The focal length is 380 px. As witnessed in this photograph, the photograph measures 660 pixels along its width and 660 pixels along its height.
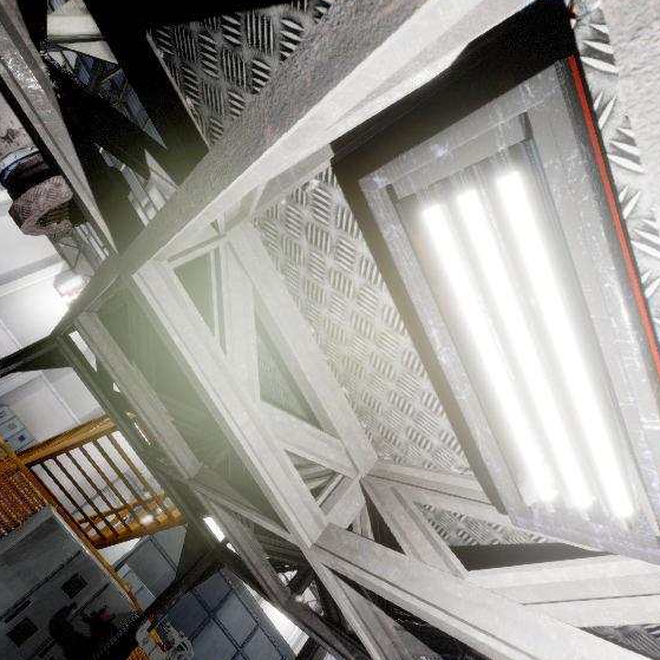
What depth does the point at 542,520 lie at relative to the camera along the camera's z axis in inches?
62.4

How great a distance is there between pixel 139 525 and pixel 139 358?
17.1 ft

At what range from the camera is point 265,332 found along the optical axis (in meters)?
2.92

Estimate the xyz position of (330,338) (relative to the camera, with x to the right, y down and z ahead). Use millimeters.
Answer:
(-4, 53, 2446)

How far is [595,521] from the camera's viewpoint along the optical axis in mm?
1429

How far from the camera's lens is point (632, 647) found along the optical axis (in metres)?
2.18

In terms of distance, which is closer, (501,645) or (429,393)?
(501,645)

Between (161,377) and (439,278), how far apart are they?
5.08 metres

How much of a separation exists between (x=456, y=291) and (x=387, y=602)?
2.58 m

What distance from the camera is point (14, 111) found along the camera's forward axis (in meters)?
1.73

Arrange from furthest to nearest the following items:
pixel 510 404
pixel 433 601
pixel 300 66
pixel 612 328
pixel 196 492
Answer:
1. pixel 196 492
2. pixel 433 601
3. pixel 510 404
4. pixel 612 328
5. pixel 300 66

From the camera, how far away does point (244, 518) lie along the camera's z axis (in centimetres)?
426

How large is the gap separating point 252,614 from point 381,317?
55.6 feet

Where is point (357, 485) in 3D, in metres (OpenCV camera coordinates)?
(0.19, 1.12, 2.70)

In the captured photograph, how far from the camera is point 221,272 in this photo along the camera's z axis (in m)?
2.18

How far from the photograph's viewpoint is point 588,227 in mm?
944

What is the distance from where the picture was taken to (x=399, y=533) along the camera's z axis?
2.14 metres

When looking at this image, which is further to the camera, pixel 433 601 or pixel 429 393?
pixel 429 393

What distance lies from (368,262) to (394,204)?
0.60m

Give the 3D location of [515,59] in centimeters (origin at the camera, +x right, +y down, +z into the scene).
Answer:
(56, -82, 117)

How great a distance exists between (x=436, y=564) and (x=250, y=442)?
1167 millimetres

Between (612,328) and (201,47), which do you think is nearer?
(612,328)

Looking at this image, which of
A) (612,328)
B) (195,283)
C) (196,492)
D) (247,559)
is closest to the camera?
(612,328)
